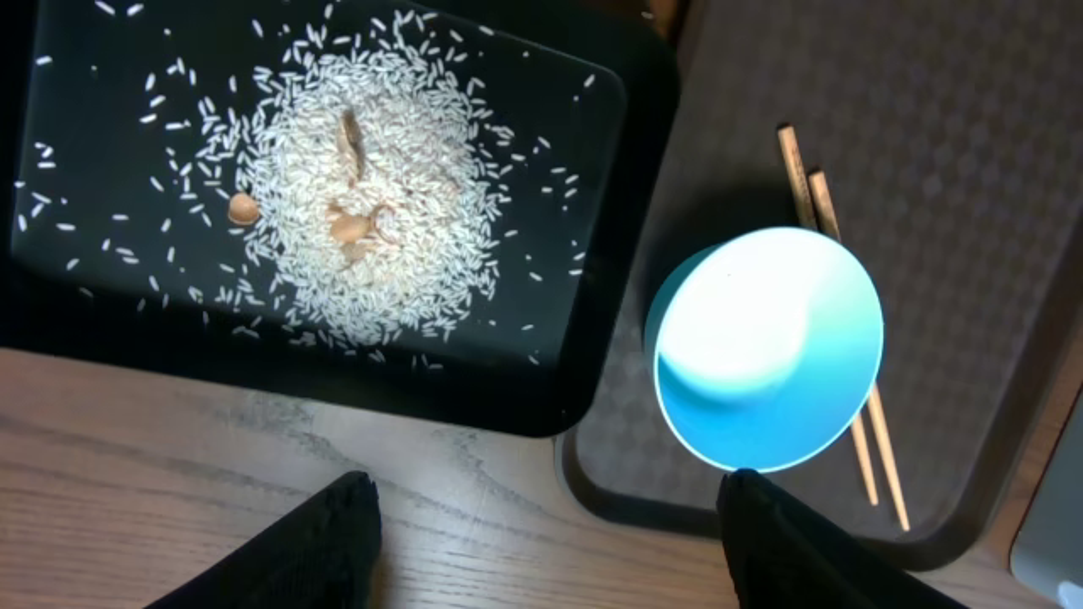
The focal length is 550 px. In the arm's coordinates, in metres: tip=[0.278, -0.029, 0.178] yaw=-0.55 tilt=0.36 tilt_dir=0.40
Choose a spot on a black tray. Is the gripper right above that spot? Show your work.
Black tray: pixel (494, 391)
Spot straight below the gripper: (464, 310)
Error right in the image ≈ 0.015 m
Error up in the image ≈ -0.042 m
Image right, in the arm's axes = (cos(yaw), sin(yaw)) = (cos(-0.55), sin(-0.55)) = (0.853, -0.523)
Image up, in the arm's axes = (-sin(yaw), cos(yaw)) = (0.523, 0.853)
Move = error right × image right + error up × image up = 0.015 × (0.853, -0.523) + (-0.042) × (0.523, 0.853) = (-0.009, -0.044) m
New position = tip + move = (0.278, -0.029) + (-0.009, -0.044) = (0.269, -0.073) m
Length of the move = √((-0.009)² + (-0.044)²) = 0.045 m
Lined up (within 0.02 m)? 0.045 ≥ 0.02, so no
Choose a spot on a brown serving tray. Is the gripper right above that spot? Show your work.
Brown serving tray: pixel (926, 90)
Spot straight below the gripper: (464, 310)
Error right in the image ≈ 0.255 m
Error up in the image ≈ 0.118 m
Image right, in the arm's axes = (cos(yaw), sin(yaw)) = (cos(-0.55), sin(-0.55)) = (0.853, -0.523)
Image up, in the arm's axes = (-sin(yaw), cos(yaw)) = (0.523, 0.853)
Move = error right × image right + error up × image up = 0.255 × (0.853, -0.523) + 0.118 × (0.523, 0.853) = (0.279, -0.033) m
New position = tip + move = (0.278, -0.029) + (0.279, -0.033) = (0.557, -0.062) m
Length of the move = √(0.279² + (-0.033)²) = 0.281 m
Lined up (within 0.02 m)? 0.281 ≥ 0.02, so no
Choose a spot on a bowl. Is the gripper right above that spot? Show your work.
Bowl: pixel (765, 318)
Spot straight below the gripper: (464, 310)
Error right in the image ≈ 0.164 m
Error up in the image ≈ -0.007 m
Image right, in the arm's axes = (cos(yaw), sin(yaw)) = (cos(-0.55), sin(-0.55)) = (0.853, -0.523)
Image up, in the arm's axes = (-sin(yaw), cos(yaw)) = (0.523, 0.853)
Move = error right × image right + error up × image up = 0.164 × (0.853, -0.523) + (-0.007) × (0.523, 0.853) = (0.136, -0.092) m
New position = tip + move = (0.278, -0.029) + (0.136, -0.092) = (0.414, -0.121) m
Length of the move = √(0.136² + (-0.092)²) = 0.164 m
Lined up (within 0.02 m)? 0.164 ≥ 0.02, so no
